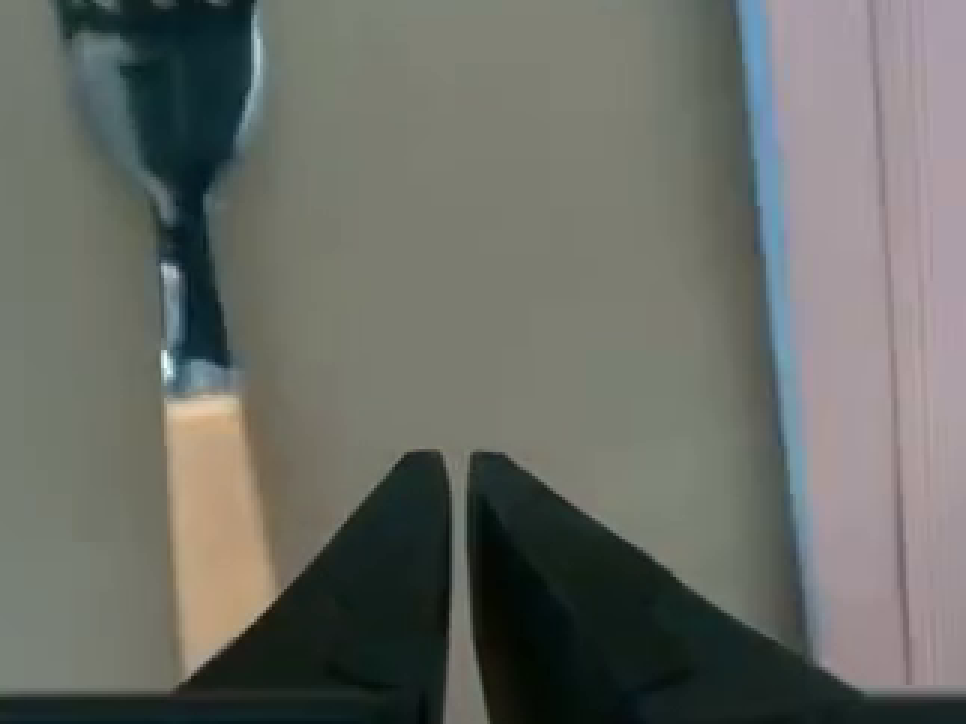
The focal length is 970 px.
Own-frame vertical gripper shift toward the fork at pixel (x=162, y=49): up
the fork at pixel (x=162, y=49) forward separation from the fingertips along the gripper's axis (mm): 35
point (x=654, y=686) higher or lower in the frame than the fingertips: lower
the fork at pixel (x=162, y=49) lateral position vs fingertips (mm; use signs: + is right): -37
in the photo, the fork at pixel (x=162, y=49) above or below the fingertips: above
